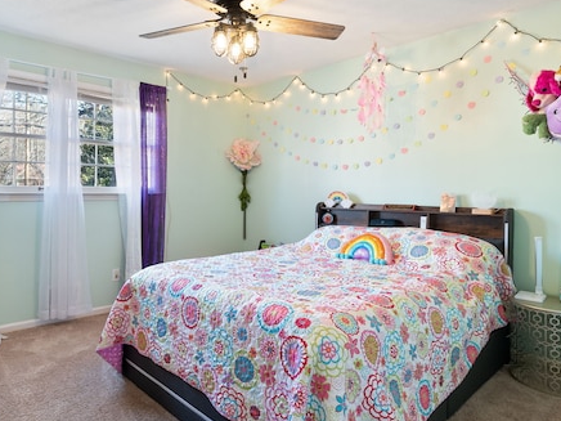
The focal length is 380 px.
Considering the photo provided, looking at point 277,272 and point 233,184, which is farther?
point 233,184

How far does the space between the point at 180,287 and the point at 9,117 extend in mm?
2378

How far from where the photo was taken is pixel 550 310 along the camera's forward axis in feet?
8.38

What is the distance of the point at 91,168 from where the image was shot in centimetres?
356

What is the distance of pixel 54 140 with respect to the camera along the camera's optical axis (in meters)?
3.17

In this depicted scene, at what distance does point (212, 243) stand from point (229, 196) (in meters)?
0.63

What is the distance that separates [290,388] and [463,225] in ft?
7.59

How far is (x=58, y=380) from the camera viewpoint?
2.35 metres

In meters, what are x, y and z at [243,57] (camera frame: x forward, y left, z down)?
(2.14, 0.22, -0.87)

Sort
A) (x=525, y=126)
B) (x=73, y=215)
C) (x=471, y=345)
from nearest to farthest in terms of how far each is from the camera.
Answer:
(x=471, y=345), (x=525, y=126), (x=73, y=215)

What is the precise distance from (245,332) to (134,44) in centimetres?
281

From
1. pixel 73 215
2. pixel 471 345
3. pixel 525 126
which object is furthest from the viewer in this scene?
pixel 73 215

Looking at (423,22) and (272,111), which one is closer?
(423,22)

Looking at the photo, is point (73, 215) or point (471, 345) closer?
point (471, 345)

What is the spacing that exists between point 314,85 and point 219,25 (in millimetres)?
2256

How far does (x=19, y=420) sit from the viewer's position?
6.26 feet

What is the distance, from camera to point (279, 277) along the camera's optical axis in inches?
90.8

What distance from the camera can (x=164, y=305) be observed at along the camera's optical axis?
6.96ft

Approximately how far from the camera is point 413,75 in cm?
349

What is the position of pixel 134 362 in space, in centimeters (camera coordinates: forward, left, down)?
(235, 93, 96)

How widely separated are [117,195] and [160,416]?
231 centimetres

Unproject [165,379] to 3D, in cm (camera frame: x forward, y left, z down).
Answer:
(211, 65, 94)

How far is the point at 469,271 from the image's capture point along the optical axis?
8.53 ft
